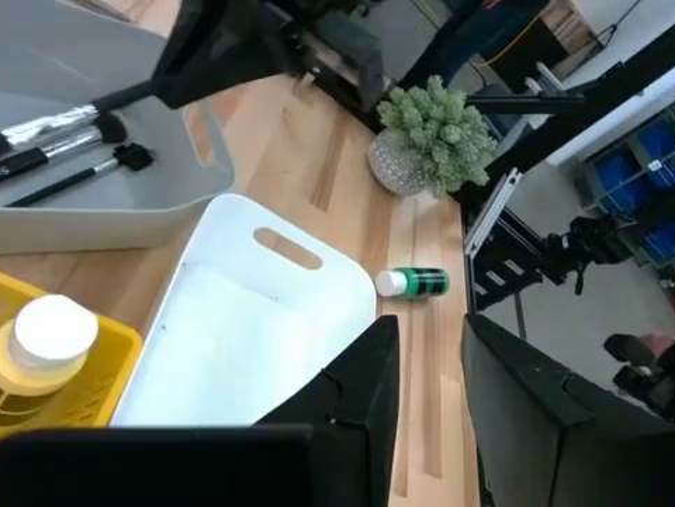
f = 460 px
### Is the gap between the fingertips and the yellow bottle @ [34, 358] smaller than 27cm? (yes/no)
yes

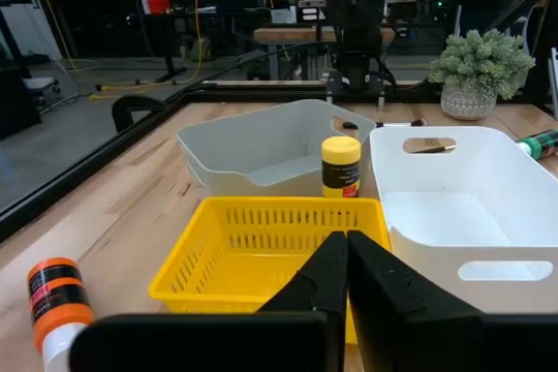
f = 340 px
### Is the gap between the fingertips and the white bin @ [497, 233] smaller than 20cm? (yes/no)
no

